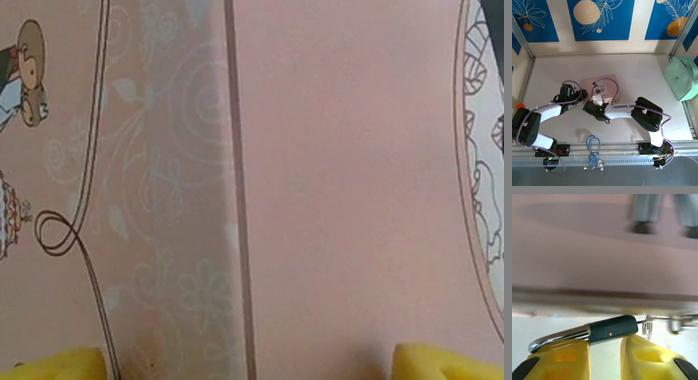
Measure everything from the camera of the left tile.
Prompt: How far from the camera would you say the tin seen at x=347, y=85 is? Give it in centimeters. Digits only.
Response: 9.6

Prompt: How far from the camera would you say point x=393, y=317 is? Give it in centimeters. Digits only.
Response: 10.2

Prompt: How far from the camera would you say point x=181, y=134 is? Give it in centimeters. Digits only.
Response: 8.3

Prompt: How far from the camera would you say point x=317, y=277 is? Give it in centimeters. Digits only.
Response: 8.9

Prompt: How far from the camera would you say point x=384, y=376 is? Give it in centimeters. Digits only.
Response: 9.9

